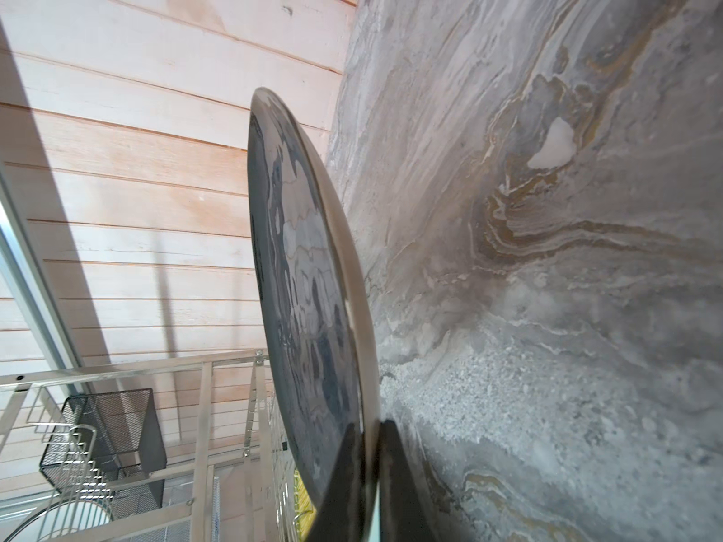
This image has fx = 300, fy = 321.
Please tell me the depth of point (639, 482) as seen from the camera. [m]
About 0.102 m from the camera.
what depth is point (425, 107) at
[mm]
215 mm.
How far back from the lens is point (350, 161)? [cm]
Estimated at 34.3 cm.
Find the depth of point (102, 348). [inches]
Its depth is about 22.8 in.
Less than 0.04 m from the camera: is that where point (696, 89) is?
no
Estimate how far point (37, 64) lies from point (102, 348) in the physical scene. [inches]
Estimated: 17.8 in.
